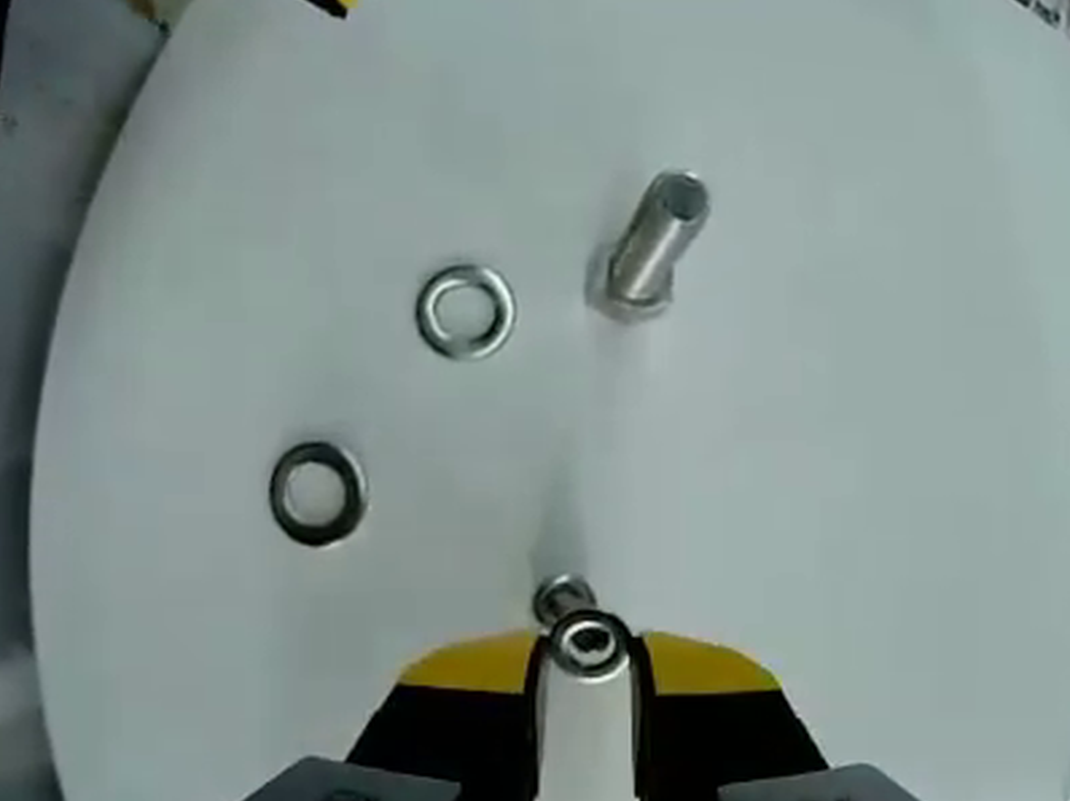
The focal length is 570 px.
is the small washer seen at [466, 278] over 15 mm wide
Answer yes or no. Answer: yes
